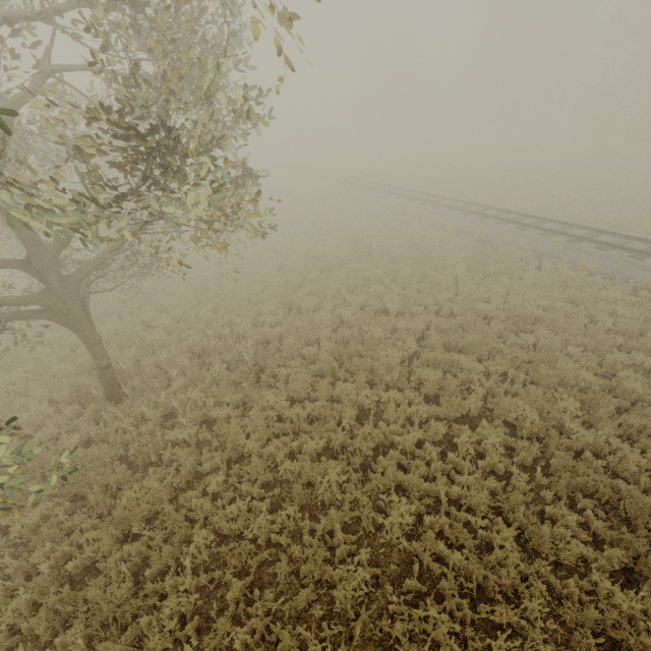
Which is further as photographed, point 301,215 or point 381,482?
point 301,215

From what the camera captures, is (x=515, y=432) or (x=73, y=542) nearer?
(x=73, y=542)

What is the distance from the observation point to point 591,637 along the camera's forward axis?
4355 mm

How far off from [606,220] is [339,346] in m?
18.4

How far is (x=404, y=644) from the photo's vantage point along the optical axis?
4.62m

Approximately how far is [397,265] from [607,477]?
10608mm

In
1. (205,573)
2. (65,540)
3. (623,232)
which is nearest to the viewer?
(205,573)

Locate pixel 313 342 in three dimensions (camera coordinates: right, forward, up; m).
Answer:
(-0.38, 10.57, -0.55)

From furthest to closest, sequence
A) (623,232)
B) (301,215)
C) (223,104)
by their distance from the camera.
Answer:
(301,215)
(623,232)
(223,104)

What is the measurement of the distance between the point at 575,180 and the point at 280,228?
25.1m

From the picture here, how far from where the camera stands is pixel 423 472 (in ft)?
21.6

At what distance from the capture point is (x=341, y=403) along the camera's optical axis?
8.47 metres

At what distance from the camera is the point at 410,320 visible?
417 inches

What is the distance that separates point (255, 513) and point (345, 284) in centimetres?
907

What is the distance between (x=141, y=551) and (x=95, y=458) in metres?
2.60

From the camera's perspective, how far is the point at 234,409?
8.55 meters

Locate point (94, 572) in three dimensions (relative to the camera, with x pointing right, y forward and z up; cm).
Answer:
(-399, 562, -426)

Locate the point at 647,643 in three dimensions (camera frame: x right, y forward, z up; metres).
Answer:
(4.10, 4.15, -4.05)

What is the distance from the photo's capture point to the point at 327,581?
529cm

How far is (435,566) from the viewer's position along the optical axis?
5203 mm

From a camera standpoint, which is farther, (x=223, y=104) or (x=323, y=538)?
(x=323, y=538)
